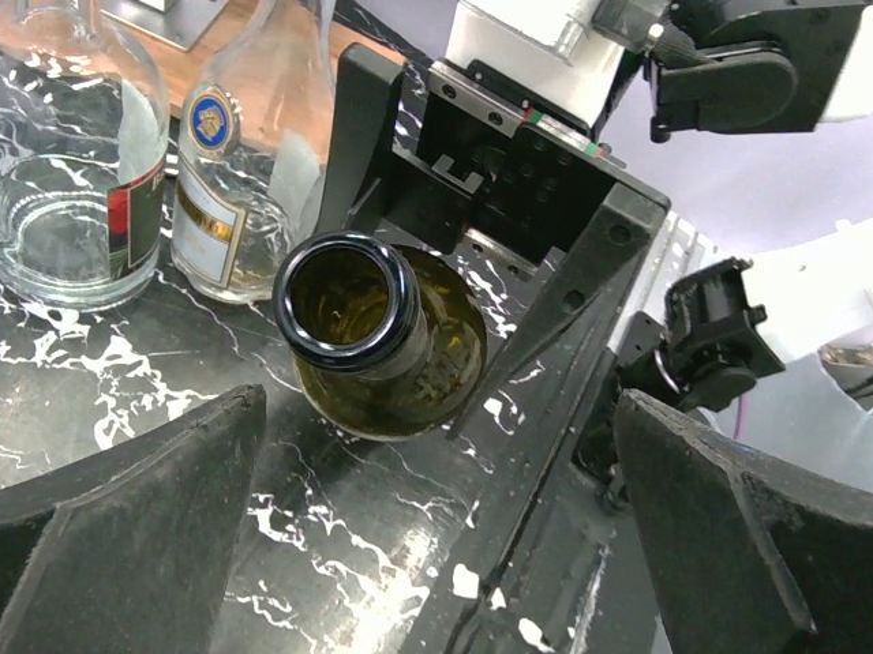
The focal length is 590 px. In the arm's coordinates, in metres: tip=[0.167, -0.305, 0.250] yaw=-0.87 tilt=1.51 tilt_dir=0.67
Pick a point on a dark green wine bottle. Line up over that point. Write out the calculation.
Dark green wine bottle: at (344, 289)
Where the gripper would land: (263, 592)
Error right in the picture ≈ -0.034 m (measured in the arm's xy plane; from this camera angle, the point appears right of the landing spot)
Error up in the picture ≈ 0.002 m
Picture right, in the arm's axes = (cos(yaw), sin(yaw)) = (cos(-0.87), sin(-0.87)) = (0.645, -0.764)
Picture up, in the arm's axes = (-sin(yaw), cos(yaw)) = (0.764, 0.645)
Move = error right × picture right + error up × picture up = -0.034 × (0.645, -0.764) + 0.002 × (0.764, 0.645) = (-0.020, 0.027) m
Goal = tip + move = (0.167, -0.305) + (-0.020, 0.027) = (0.147, -0.278) m
Length of the move = √((-0.020)² + 0.027²) = 0.034 m
Lined up before the move (within 0.02 m)? 0.034 ≥ 0.02, so no
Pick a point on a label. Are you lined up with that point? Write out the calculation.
Label: at (134, 200)
Where the gripper would land: (263, 592)
Error right in the picture ≈ -0.113 m
Error up in the picture ≈ 0.159 m
Picture right, in the arm's axes = (cos(yaw), sin(yaw)) = (cos(-0.87), sin(-0.87)) = (0.645, -0.764)
Picture up, in the arm's axes = (-sin(yaw), cos(yaw)) = (0.764, 0.645)
Move = error right × picture right + error up × picture up = -0.113 × (0.645, -0.764) + 0.159 × (0.764, 0.645) = (0.049, 0.189) m
Goal = tip + move = (0.167, -0.305) + (0.049, 0.189) = (0.216, -0.116) m
Length of the move = √(0.049² + 0.189²) = 0.195 m
Lined up (within 0.02 m)? 0.195 ≥ 0.02, so no
